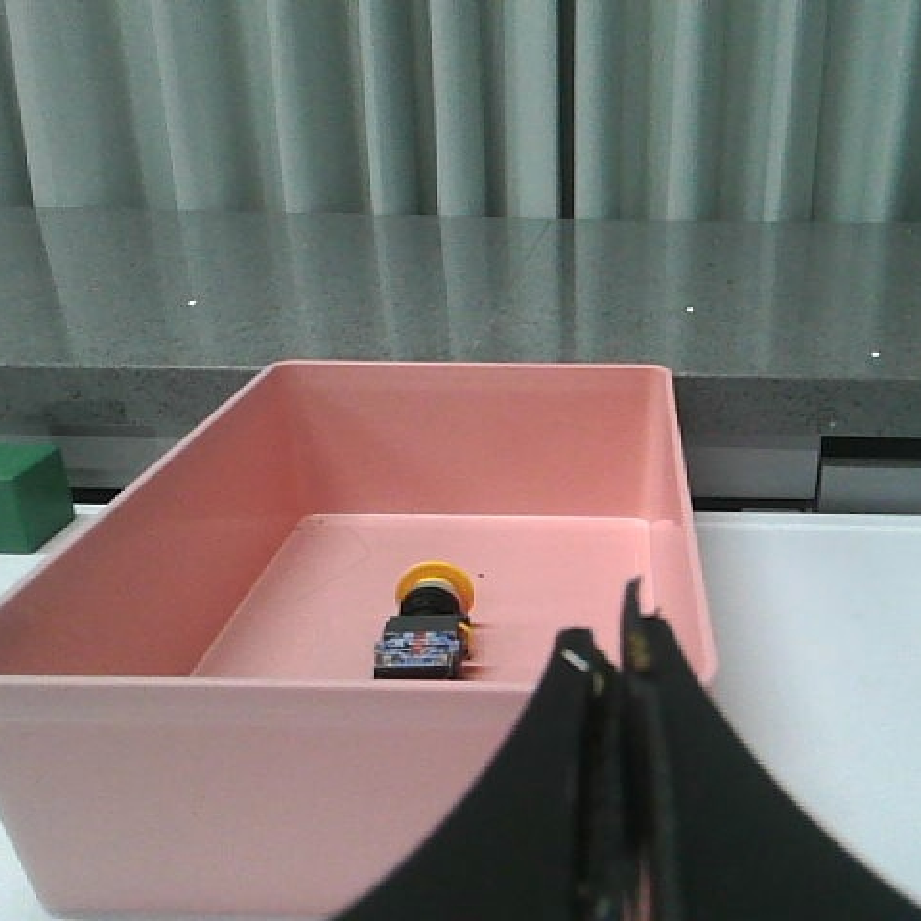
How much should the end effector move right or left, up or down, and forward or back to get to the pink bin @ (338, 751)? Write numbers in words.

Left: eight centimetres; down: twelve centimetres; forward: fourteen centimetres.

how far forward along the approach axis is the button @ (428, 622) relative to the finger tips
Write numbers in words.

Twenty-seven centimetres.

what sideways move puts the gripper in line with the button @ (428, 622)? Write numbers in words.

Left: eight centimetres.

